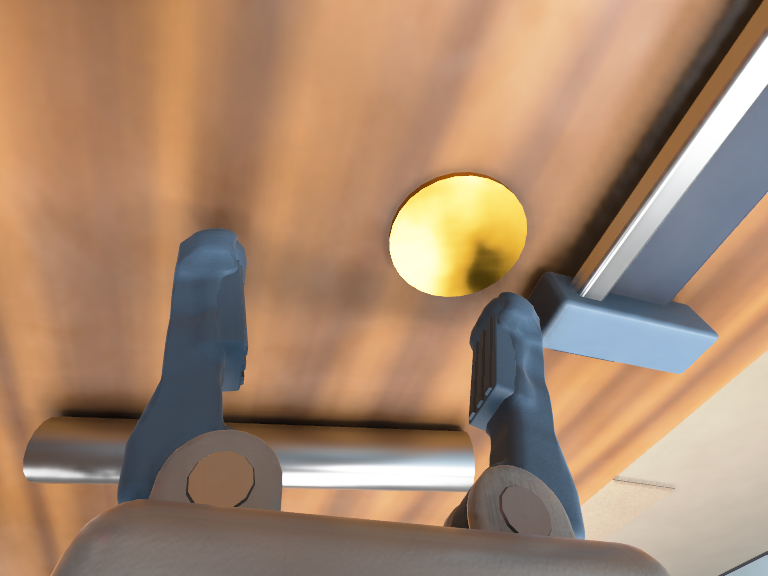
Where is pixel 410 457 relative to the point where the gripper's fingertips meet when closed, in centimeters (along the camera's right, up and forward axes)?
(1.6, -7.2, 4.9)

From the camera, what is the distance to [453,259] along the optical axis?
0.133 metres

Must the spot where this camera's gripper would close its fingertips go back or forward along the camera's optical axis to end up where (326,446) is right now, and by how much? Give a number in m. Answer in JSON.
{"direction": "forward", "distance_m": 0.048}

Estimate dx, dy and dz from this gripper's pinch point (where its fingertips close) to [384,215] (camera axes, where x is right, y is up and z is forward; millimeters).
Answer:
(5, 23, 3)

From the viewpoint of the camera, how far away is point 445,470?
6.79 inches

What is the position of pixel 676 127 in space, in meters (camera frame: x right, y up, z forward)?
(0.075, 0.041, 0.103)

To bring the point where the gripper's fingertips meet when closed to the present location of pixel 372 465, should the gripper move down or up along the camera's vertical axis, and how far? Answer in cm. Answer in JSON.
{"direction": "down", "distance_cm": 7.4}

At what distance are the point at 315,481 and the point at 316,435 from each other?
1.8 cm

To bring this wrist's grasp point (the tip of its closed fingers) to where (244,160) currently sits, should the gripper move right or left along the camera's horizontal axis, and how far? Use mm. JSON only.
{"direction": "left", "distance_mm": 35}

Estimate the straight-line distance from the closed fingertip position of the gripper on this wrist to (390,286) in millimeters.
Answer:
20

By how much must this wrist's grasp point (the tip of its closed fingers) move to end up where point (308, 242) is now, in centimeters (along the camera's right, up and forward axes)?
(-2.0, 1.6, 0.7)

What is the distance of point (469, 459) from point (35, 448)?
0.174 metres

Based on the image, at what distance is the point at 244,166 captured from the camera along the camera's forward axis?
115mm

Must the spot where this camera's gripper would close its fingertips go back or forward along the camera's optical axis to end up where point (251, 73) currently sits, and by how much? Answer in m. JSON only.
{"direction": "back", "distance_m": 0.022}

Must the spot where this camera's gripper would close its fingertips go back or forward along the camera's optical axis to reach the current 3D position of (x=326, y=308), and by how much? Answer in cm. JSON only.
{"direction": "forward", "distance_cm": 2.4}

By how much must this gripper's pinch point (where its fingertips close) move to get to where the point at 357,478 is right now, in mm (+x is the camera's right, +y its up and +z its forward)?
(-6, -79, 46)

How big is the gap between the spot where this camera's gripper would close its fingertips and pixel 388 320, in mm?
31

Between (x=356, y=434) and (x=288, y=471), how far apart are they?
0.103ft

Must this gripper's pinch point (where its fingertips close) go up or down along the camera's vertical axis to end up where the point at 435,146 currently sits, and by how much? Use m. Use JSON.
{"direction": "up", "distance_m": 0.041}

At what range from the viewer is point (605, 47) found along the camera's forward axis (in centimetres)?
10.1
